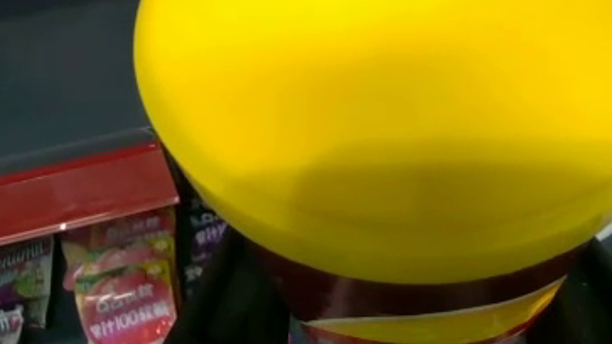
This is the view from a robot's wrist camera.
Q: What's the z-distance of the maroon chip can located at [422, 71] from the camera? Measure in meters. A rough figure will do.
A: About 0.06 meters.
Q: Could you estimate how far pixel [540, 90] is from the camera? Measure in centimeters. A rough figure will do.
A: The camera is 6 centimeters from pixel [540, 90].
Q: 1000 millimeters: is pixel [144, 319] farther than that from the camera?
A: No.
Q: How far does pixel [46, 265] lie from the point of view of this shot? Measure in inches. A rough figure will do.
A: Looks like 29 inches.
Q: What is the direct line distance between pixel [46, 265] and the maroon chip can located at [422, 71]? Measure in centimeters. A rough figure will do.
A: It's about 78 centimeters.
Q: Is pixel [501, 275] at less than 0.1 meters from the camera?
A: Yes.
